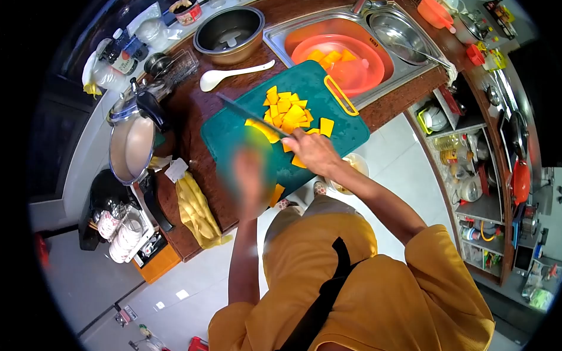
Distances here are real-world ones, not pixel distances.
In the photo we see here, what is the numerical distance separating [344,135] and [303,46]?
415mm

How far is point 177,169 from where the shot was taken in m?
0.444

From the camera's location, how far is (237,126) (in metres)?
0.460

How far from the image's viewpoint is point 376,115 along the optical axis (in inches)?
18.34

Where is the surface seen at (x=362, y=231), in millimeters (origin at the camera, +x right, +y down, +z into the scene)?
(183, 128, 372)

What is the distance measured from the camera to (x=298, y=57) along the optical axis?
0.599m

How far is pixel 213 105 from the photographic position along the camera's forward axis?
1.568ft

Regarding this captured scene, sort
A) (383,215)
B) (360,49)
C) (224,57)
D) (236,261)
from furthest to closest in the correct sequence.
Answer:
(360,49), (224,57), (236,261), (383,215)

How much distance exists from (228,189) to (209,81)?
1.033 ft

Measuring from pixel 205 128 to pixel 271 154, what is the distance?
0.207 meters

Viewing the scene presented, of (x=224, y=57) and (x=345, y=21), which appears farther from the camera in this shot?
(x=345, y=21)

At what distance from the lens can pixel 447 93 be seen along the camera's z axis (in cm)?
79.6

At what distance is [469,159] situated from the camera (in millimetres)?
926

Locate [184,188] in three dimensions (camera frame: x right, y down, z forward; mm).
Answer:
(-267, 34, 452)

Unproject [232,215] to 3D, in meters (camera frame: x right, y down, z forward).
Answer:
(-0.132, 0.107, 0.470)

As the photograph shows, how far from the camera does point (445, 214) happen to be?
1365 mm

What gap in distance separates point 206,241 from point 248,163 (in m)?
0.253

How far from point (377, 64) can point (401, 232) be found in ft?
2.005

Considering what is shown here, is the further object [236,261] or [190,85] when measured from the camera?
[190,85]

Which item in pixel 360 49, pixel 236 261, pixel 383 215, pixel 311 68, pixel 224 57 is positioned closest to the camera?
pixel 383 215

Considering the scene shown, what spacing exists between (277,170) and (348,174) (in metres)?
0.197

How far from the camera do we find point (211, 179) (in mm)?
475
